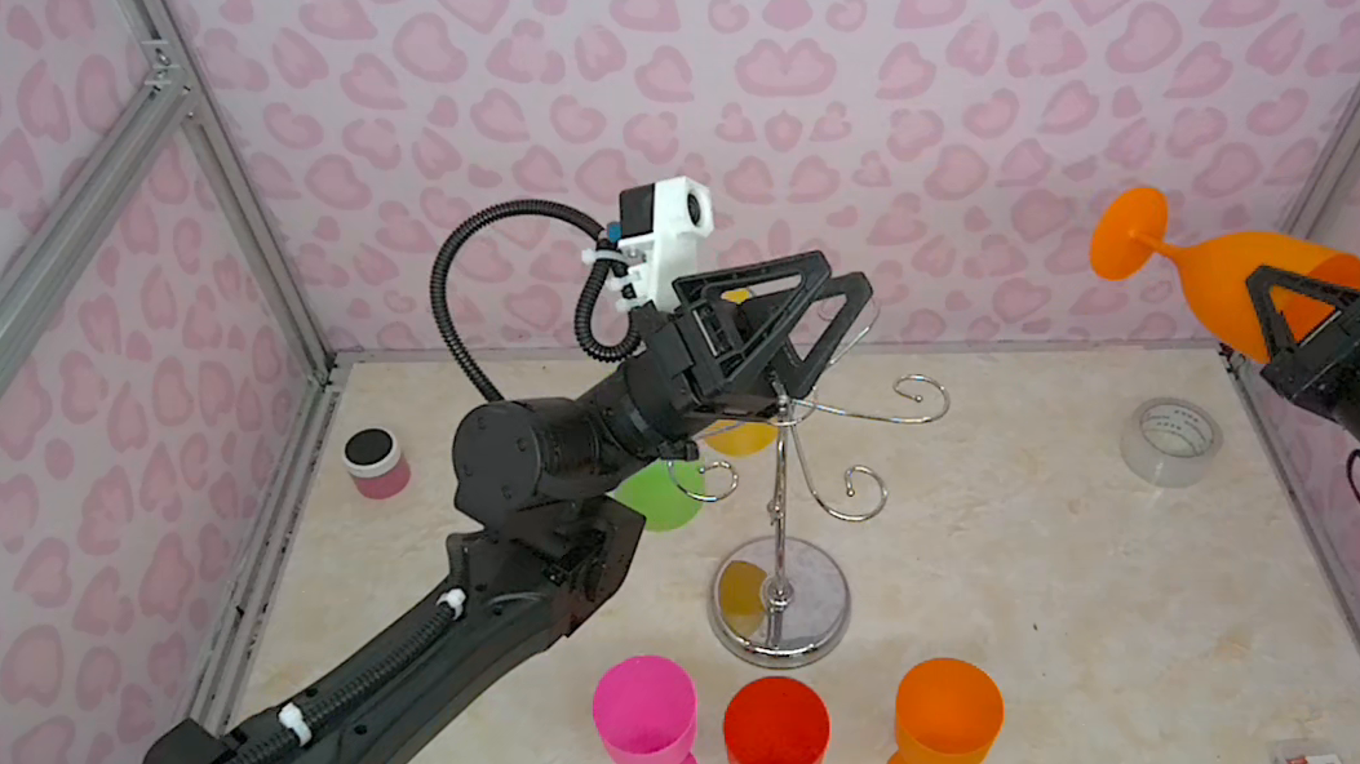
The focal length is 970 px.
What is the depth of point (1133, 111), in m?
1.017
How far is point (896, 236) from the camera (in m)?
1.139
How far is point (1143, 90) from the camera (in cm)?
100.1
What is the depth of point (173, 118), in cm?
90.1
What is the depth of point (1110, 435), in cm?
114.5
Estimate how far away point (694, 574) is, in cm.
102.1
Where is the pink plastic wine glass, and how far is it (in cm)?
(646, 711), 79.3 cm
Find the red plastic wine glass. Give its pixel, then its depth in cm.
(776, 729), 75.2 cm
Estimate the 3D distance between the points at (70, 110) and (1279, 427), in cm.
132.5
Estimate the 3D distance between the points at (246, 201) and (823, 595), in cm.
75.7
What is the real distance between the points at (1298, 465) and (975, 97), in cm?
59.8
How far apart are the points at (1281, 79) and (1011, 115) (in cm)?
26.8
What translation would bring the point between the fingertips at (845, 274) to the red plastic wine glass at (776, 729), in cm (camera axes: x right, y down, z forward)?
-2.4, 31.4, 24.3
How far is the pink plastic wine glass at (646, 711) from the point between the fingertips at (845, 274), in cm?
44.1
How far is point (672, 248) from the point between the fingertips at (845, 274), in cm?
10.3
